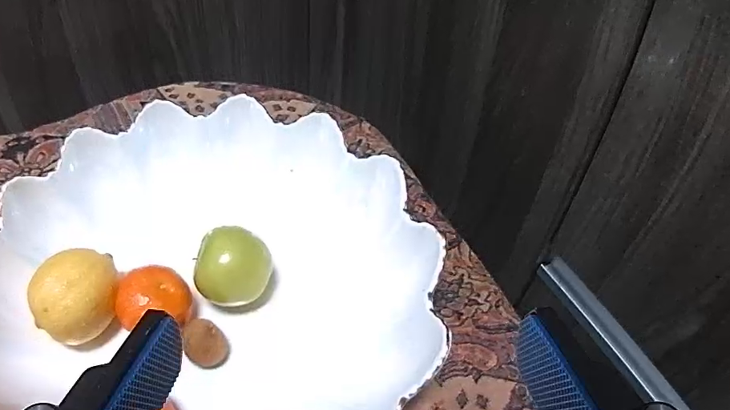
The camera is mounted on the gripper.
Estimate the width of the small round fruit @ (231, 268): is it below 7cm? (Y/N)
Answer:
Y.
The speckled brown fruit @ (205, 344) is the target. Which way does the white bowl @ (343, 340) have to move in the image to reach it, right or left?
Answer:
left
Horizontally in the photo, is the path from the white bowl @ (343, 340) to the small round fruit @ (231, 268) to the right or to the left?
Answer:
left
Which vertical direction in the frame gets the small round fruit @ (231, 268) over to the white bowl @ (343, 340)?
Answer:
down
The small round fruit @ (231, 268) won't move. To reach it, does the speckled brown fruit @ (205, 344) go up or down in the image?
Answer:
up
